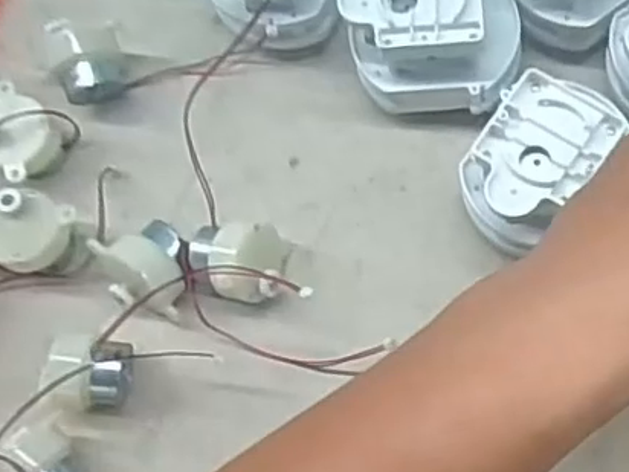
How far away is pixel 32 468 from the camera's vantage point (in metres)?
0.329

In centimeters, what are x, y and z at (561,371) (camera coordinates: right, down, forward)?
(6.2, 3.4, 20.7)

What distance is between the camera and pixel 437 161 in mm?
367

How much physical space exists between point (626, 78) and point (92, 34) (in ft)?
0.746

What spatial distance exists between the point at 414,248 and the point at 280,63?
4.19 inches

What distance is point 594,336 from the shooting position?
208mm

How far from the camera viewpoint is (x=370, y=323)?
0.353 m

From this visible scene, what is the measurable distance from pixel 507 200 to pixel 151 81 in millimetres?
184

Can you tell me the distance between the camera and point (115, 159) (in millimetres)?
397

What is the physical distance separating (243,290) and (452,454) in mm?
155

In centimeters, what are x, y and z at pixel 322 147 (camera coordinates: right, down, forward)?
(0.5, -3.9, 38.2)

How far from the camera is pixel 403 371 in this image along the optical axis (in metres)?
0.226

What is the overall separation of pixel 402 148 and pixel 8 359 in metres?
0.186

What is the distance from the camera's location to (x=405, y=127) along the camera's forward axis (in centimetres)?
37.5

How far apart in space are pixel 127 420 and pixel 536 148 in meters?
0.192

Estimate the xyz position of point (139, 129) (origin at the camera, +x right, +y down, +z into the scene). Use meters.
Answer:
(-0.073, -0.046, 0.399)

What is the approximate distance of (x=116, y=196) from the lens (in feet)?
1.287

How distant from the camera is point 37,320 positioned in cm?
38.2
